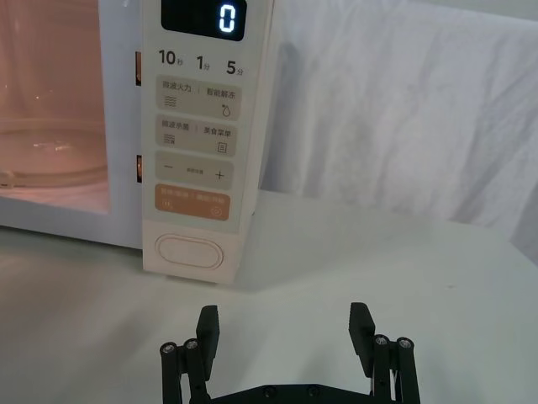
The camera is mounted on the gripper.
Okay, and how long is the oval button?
close to 2.2 inches
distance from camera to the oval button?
The oval button sits about 10.8 inches away.
